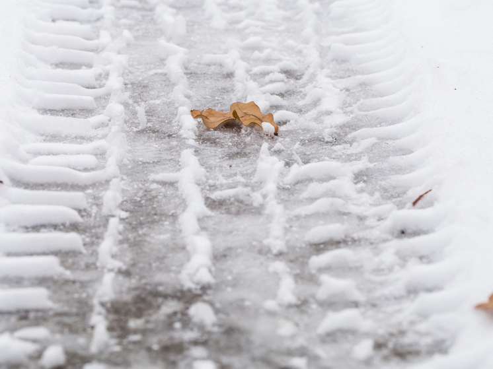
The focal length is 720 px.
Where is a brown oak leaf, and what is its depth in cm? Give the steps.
Pixel: (236, 114)
Endpoints: (191, 114), (273, 117)
Size in the image = √((273 - 191)² + (117 - 114)²) = 82 px
True size ≈ 9.0 cm
Depth = focal length · true size / size in the image = 720 · 9.0 / 82 = 79.0 cm
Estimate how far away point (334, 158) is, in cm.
73.3
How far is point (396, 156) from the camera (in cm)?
72.3
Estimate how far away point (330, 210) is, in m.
0.667
